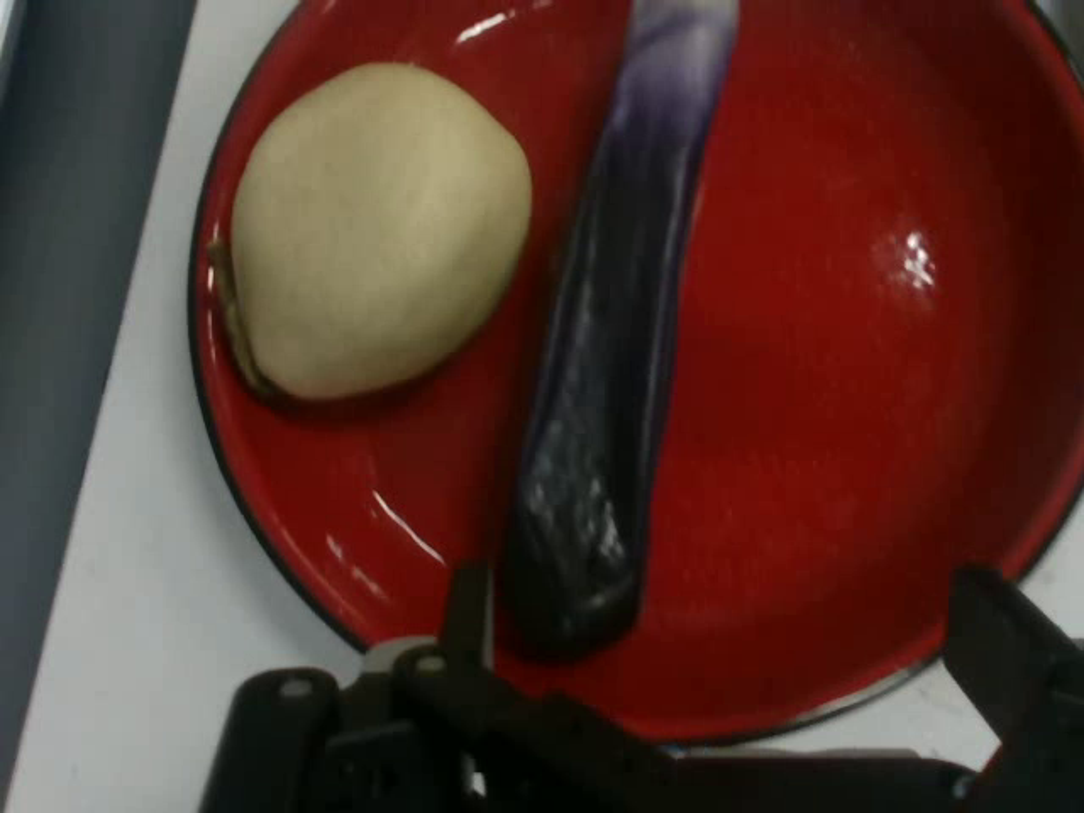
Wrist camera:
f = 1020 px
Question: In a left-to-right scan of the image, is the pale yellow potato met after or before the midpoint?
Answer: before

Question: After a horizontal flip (left swapped with right), which half of the image would the pale yellow potato be in, left or right?
Answer: right

Question: If y counts upward from the bottom of the image, does min(y of the pale yellow potato, y of the dark purple eggplant) equal the y of the pale yellow potato?
Answer: no

